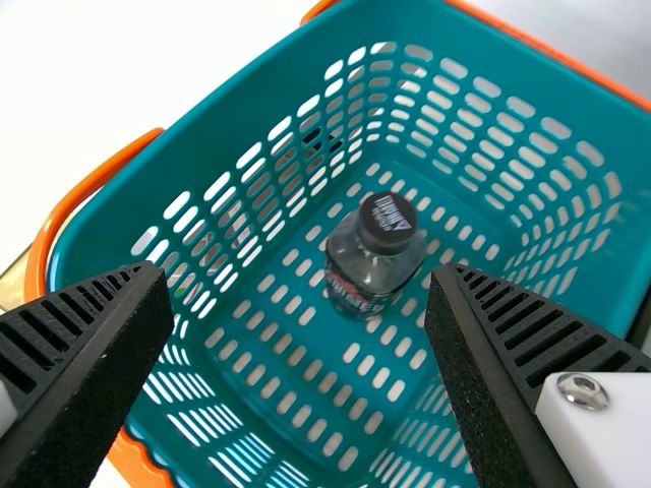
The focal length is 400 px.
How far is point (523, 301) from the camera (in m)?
0.093
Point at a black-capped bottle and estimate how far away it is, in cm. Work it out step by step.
Location: (373, 260)
Edges: (340, 221), (404, 285)
Apparent size = √((404 − 340)² + (285 − 221)²) = 91 px
True size ≈ 6.5 cm
Distance = focal length × true size ÷ apparent size = 400 × 6.5 ÷ 91 = 28.6 cm
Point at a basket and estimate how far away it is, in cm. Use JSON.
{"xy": [233, 102], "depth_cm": 25.2}
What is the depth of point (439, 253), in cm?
42.8
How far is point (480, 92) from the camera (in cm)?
35.4
